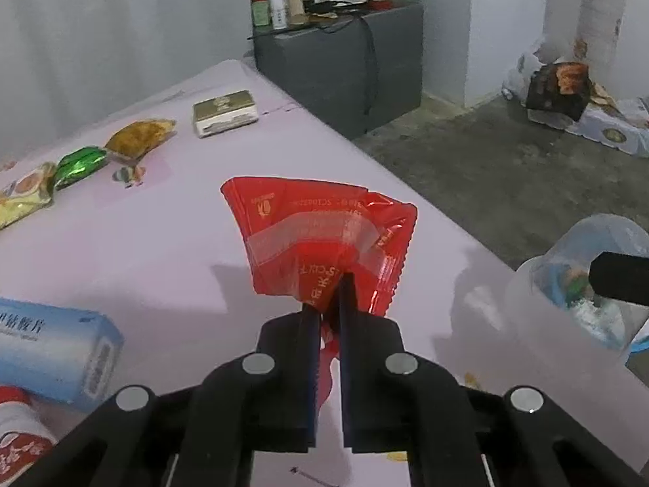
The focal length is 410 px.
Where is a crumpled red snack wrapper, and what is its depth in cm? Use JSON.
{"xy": [323, 230], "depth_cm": 11.9}
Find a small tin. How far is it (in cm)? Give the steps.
Pixel: (226, 113)
Endpoints: (193, 122), (255, 104)
Apparent size = √((255 - 193)² + (122 - 104)²) = 65 px
True size ≈ 7.8 cm
Depth = focal length · true size / apparent size = 410 · 7.8 / 65 = 49.2 cm
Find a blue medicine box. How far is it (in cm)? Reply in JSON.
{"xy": [44, 351], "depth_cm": 20.6}
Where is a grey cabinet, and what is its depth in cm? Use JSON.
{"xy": [342, 72], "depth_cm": 116.0}
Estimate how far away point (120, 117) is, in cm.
57.1
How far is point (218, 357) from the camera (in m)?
0.243
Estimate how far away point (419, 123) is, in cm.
140.6
